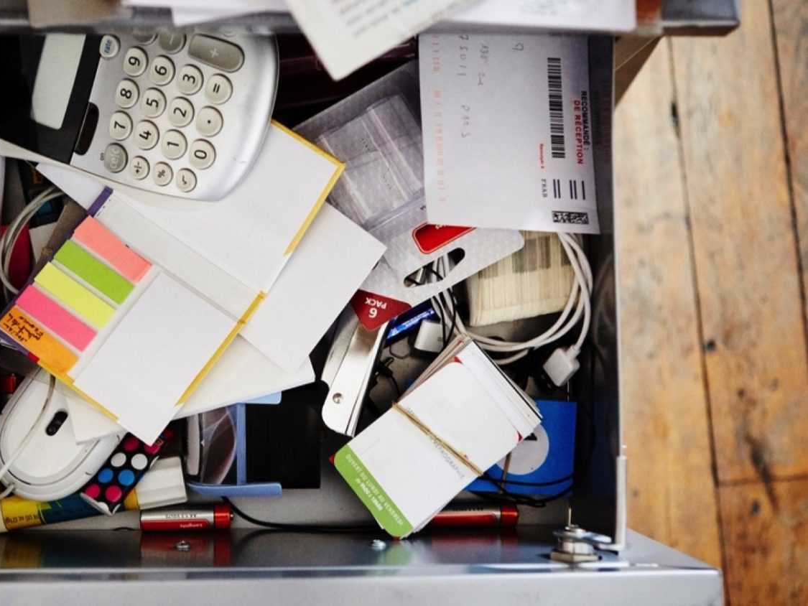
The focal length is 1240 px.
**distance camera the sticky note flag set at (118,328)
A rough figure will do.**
59 centimeters

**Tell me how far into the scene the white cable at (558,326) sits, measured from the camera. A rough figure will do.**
61 centimeters

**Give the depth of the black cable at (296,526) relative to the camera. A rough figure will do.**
63 centimeters

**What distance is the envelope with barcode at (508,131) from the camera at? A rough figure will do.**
60 centimeters

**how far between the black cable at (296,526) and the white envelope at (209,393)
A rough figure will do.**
9 centimeters

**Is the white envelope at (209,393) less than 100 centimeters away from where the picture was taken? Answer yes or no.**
yes

